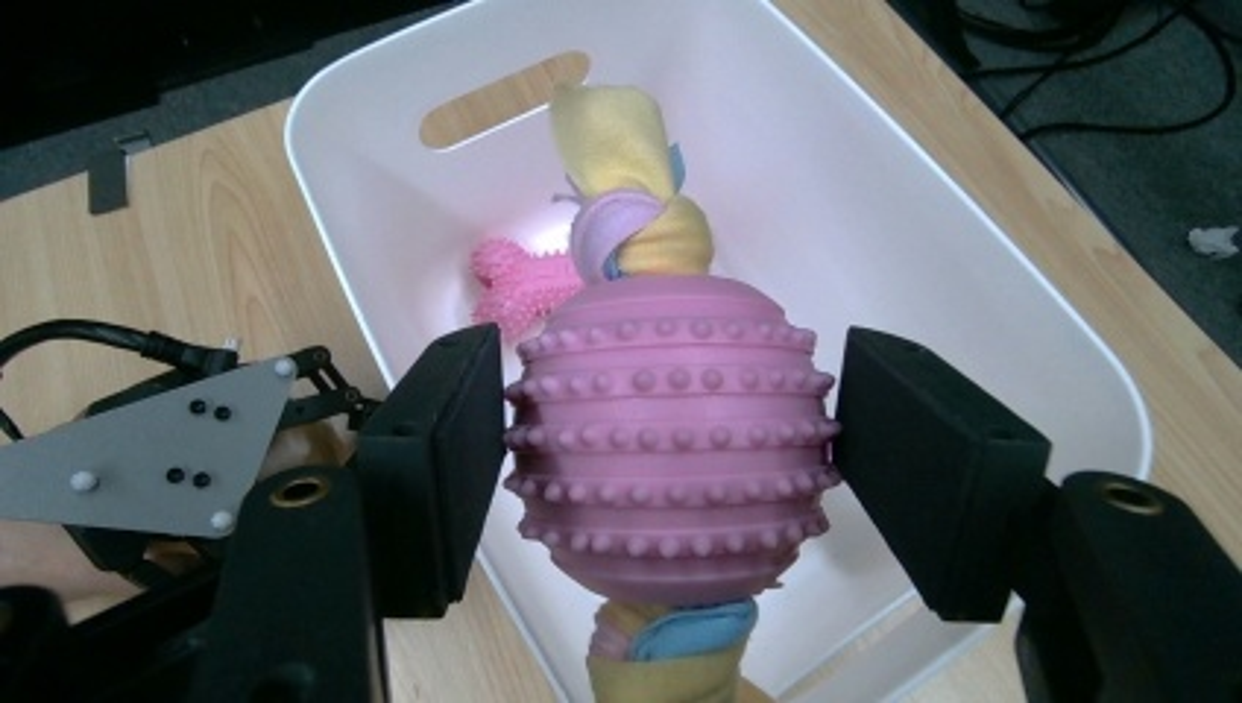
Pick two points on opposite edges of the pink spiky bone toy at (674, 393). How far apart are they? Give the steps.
Real size ≈ 4.8 cm
Edges: (508, 393), (824, 393)
Size in pixels = 824 - 508 = 316 px
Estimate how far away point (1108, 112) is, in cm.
122.0
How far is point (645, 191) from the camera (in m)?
0.11
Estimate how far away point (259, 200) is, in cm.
37.6
